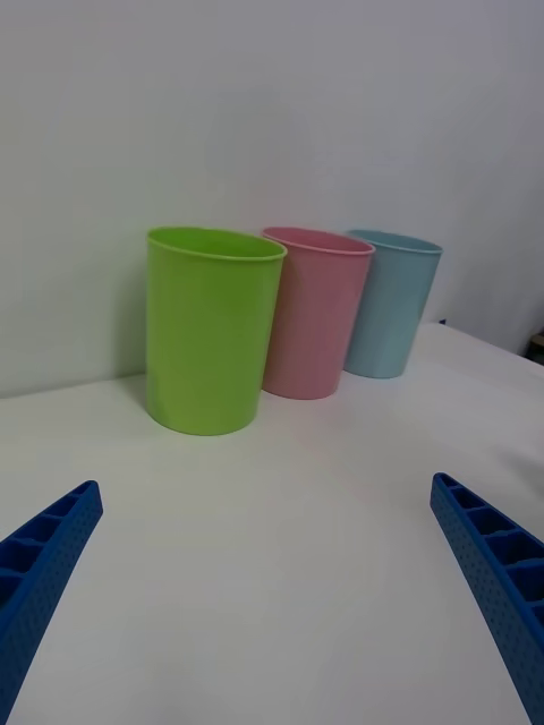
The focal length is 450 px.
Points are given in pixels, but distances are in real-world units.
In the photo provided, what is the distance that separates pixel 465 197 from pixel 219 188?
22.94 inches

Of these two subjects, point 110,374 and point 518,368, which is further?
point 518,368

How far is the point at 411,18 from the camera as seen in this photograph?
2.117 ft

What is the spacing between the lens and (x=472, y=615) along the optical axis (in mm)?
363

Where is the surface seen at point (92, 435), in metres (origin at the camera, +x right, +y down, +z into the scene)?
(-0.198, 0.079, 0.493)

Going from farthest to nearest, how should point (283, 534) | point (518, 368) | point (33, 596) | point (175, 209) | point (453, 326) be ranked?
point (453, 326) > point (518, 368) > point (175, 209) > point (283, 534) > point (33, 596)

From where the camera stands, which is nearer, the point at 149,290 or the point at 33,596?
the point at 33,596

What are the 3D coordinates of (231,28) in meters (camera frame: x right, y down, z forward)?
(-0.044, -0.385, 0.504)

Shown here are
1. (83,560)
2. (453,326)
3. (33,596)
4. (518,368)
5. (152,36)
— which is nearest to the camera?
(33,596)

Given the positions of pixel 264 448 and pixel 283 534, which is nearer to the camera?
pixel 283 534

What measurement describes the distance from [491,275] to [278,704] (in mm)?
1083

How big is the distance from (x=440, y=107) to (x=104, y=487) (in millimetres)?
794

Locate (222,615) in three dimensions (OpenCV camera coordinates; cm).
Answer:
(-3.5, 18.5, 32.6)

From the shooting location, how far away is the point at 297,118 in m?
0.607

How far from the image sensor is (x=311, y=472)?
0.489 meters

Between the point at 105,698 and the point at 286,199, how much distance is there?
605 mm

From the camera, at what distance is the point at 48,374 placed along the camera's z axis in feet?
1.830

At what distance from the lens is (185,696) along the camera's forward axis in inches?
10.94

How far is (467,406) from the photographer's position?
689mm

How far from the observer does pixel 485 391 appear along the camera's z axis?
74.3cm

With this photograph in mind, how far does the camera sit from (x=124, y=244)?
21.51 inches

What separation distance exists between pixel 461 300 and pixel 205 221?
2.415ft

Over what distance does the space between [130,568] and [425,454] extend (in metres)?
0.366
